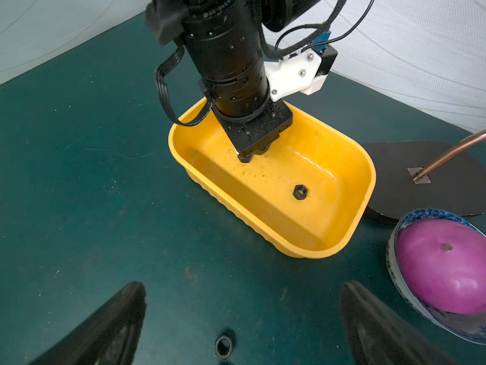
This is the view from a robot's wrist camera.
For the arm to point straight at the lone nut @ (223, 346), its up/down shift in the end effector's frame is 15.5 centimeters down.
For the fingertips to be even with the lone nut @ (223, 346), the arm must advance 5.6 centimeters.
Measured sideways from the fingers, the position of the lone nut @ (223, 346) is 1.7 centimeters left.
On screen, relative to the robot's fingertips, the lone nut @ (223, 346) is lower.
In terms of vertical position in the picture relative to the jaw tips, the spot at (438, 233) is further up.
